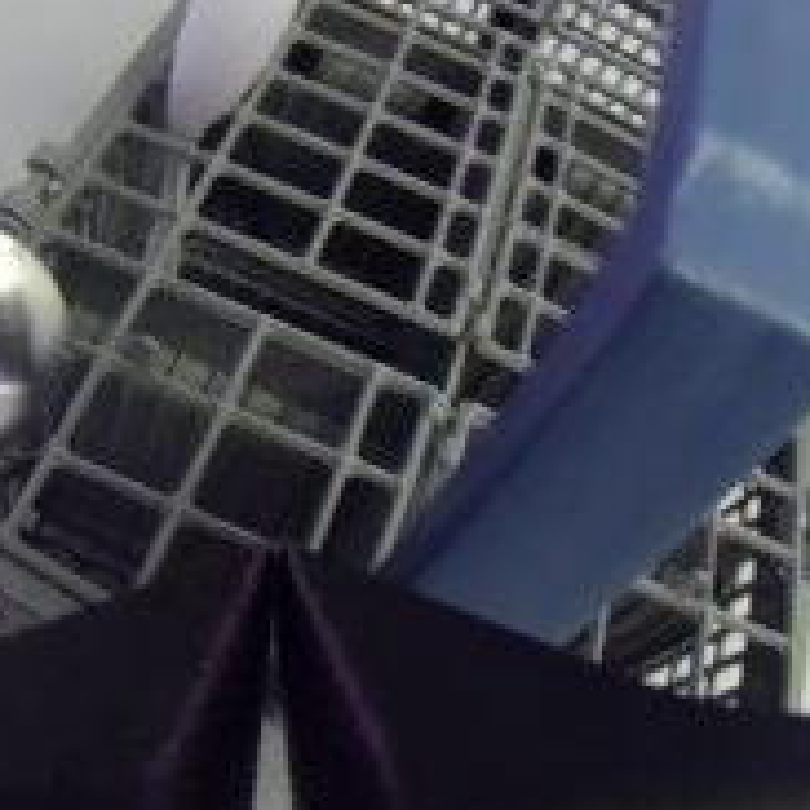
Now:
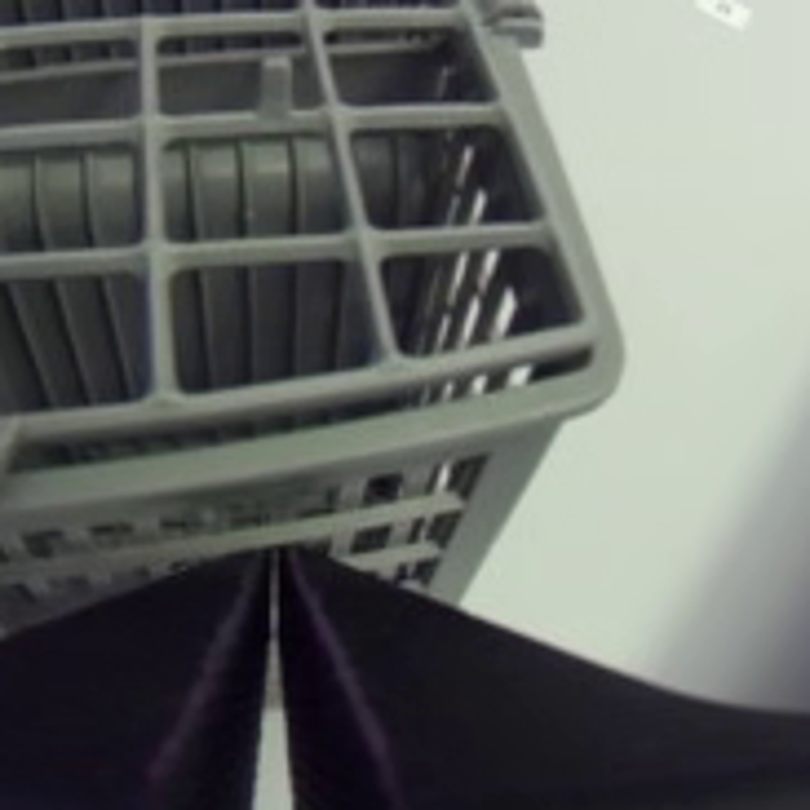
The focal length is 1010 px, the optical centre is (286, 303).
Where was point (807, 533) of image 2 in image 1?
out of view
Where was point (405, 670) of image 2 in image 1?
on the gripper
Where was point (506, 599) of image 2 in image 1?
hidden
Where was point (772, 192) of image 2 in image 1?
out of view
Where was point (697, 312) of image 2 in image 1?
out of view
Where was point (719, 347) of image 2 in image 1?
out of view
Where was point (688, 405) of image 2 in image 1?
out of view
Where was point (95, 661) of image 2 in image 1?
on the gripper
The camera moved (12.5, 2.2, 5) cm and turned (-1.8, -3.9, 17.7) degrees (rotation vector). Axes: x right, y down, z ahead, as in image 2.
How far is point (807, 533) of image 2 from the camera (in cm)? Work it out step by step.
In image 1: out of view, so can't triangulate
Depth ≈ 20.2 cm
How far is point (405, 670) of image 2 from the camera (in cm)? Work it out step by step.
In image 1: it moves with the camera, so can't triangulate
Depth ≈ 6.6 cm
